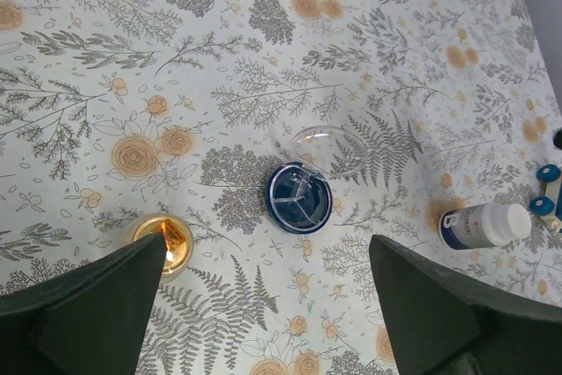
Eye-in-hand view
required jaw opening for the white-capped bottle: 4.8 centimeters
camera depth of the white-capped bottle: 38.3 centimeters
